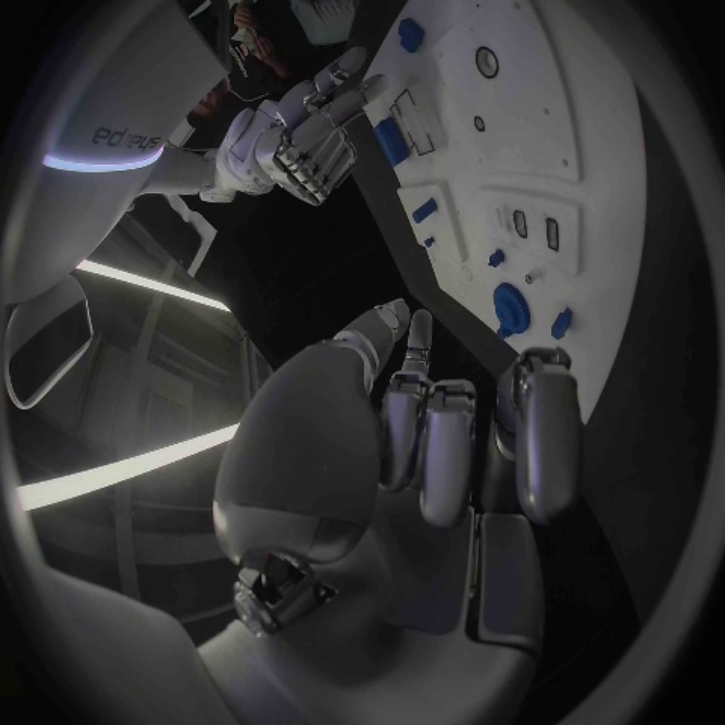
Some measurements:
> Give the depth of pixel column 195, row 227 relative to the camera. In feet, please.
Roughly 3.3 feet
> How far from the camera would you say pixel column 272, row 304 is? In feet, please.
Roughly 4.4 feet
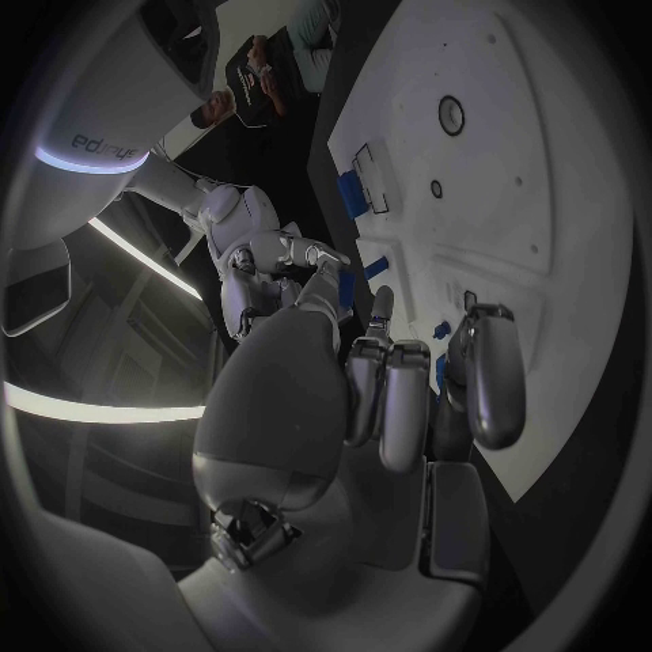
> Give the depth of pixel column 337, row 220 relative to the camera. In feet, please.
Roughly 1.6 feet
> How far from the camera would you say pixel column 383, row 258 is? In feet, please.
Roughly 0.9 feet
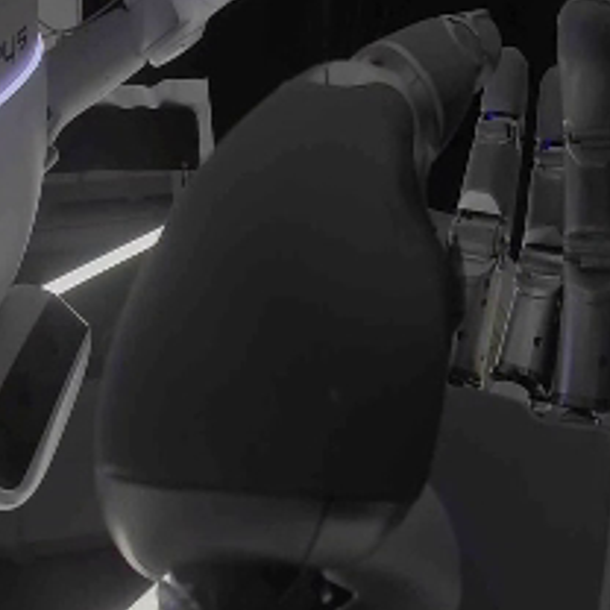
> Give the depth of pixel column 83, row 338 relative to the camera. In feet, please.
Roughly 1.5 feet
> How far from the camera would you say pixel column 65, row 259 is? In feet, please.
Roughly 9.4 feet
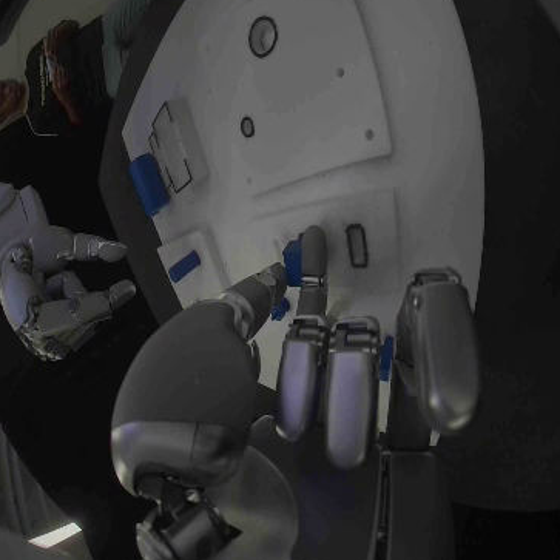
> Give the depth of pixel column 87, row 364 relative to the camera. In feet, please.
Roughly 2.7 feet
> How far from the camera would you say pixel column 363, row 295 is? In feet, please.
Roughly 0.5 feet
